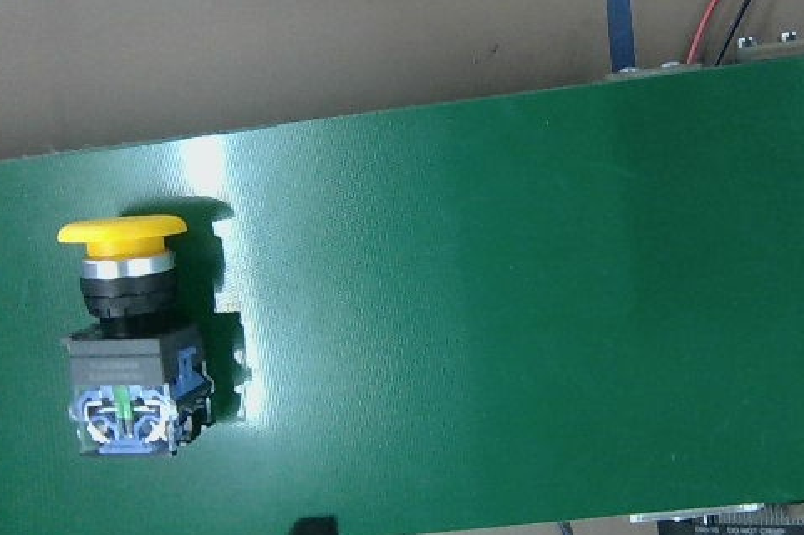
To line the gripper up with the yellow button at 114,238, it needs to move 14.5 centimetres left.
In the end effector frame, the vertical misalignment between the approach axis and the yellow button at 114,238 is 5.1 centimetres up.
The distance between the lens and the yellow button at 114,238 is 26.0 centimetres.
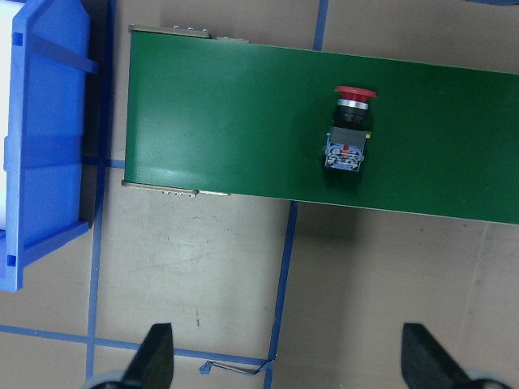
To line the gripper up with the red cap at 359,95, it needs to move 8.2 centimetres right.
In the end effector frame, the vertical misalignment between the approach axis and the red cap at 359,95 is 13.2 centimetres up.
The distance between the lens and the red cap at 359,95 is 37.0 centimetres.
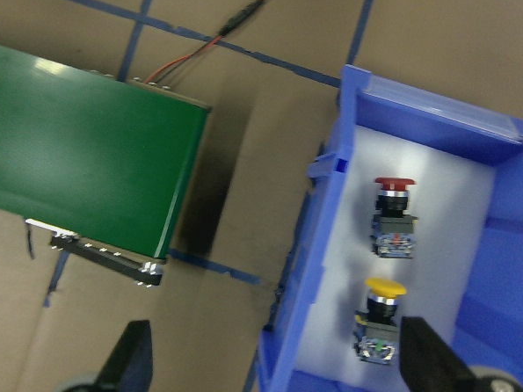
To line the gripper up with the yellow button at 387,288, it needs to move 12.4 centimetres right.
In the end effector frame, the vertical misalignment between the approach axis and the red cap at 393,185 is 2.8 centimetres up.
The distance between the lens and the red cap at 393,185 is 39.4 centimetres.
